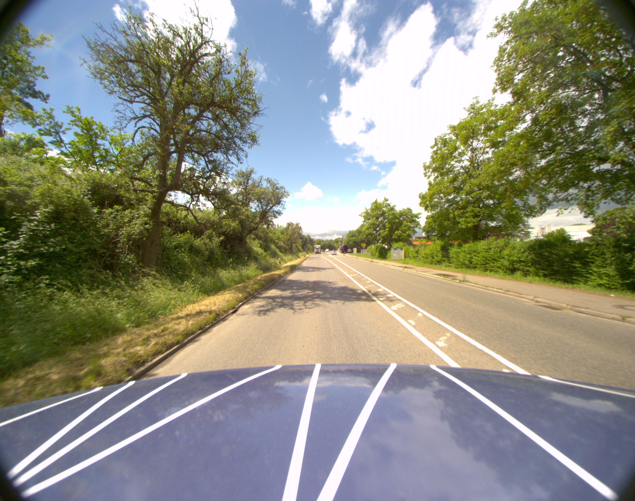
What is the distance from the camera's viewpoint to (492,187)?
15.1 metres

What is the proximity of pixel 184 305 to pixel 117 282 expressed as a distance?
95.1 inches

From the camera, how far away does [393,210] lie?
34.8m

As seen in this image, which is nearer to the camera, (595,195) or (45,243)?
(45,243)

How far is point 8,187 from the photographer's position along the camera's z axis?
5.95 meters

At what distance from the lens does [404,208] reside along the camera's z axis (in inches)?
1322

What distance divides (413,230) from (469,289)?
26.2m

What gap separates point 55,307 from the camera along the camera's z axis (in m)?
5.24

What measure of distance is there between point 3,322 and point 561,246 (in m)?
17.2

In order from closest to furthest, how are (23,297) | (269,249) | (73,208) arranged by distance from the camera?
(23,297) < (73,208) < (269,249)

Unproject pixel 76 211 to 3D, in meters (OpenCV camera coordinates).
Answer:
(-7.32, -1.24, 6.74)

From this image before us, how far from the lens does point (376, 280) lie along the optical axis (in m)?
11.7

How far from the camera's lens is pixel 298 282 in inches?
475

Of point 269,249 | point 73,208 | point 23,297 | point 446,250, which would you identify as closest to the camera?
point 23,297

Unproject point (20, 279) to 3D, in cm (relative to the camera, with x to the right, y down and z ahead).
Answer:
(-710, 63, 531)

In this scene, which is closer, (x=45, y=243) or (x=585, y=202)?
(x=45, y=243)

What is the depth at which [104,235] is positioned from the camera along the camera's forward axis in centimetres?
828

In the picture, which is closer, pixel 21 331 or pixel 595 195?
pixel 21 331

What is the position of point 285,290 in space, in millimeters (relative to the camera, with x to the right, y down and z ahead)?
(-1448, 1651, 9706)

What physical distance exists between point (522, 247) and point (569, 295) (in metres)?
4.48

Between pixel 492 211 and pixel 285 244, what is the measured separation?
32.1 m

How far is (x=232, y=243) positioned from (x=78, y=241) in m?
10.7

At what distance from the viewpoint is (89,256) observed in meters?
7.44
